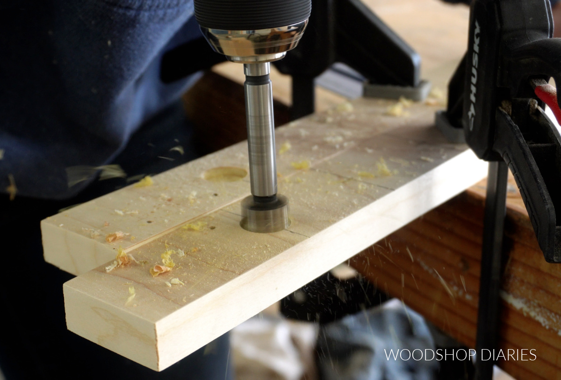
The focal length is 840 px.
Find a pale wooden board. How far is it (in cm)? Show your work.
Pixel: (236, 251)
Edges: (68, 304), (462, 146)
Size in the image = sqrt((462 - 68)^2 + (304 - 146)^2) = 424 px
Real size: about 17.6 cm
Depth = focal length * real size / size in the image = 840 * 17.6 / 424 = 34.9 cm
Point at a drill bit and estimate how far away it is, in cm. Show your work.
Pixel: (262, 155)
Edges: (255, 64), (266, 230)
Size in the image = sqrt((266 - 255)^2 + (230 - 64)^2) = 166 px
Real size: about 6.4 cm
Depth = focal length * real size / size in the image = 840 * 6.4 / 166 = 32.4 cm
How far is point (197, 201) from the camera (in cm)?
36.3
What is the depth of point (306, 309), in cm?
38.2
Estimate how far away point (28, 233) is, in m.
0.42
